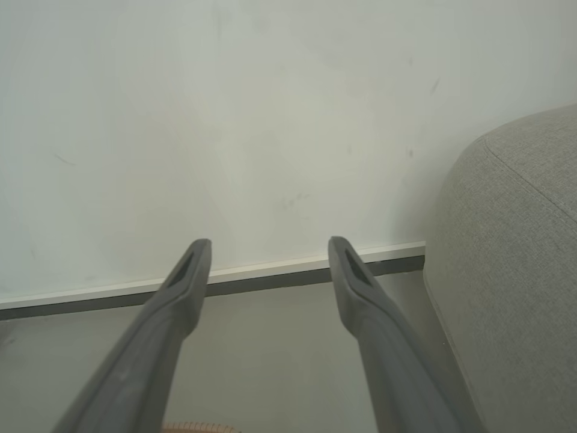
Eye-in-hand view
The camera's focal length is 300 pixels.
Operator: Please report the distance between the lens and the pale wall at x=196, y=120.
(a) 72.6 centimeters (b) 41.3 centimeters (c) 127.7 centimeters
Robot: (b)
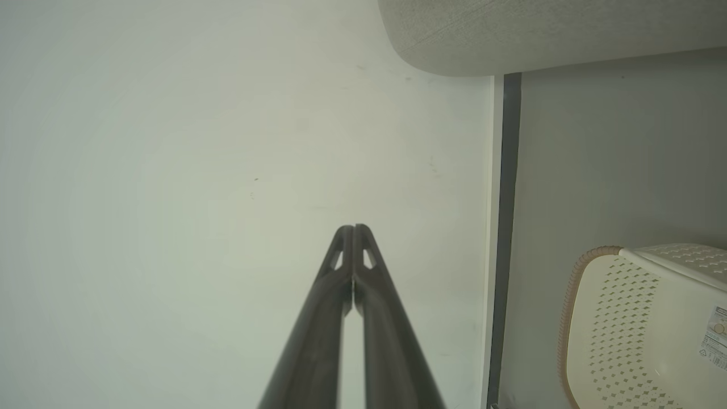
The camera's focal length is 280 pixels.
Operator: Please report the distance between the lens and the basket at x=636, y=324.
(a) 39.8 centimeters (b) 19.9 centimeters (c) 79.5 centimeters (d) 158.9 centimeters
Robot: (a)
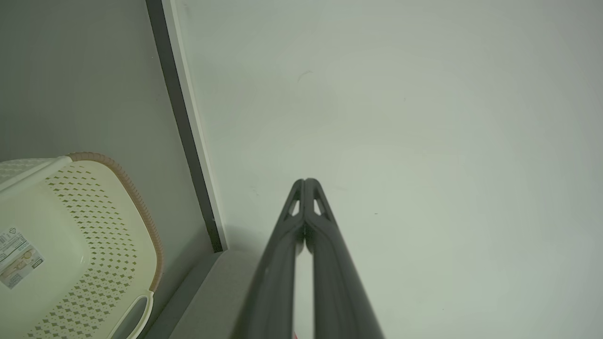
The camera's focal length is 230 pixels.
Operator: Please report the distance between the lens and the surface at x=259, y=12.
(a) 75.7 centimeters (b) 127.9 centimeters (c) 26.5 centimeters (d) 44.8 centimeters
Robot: (d)
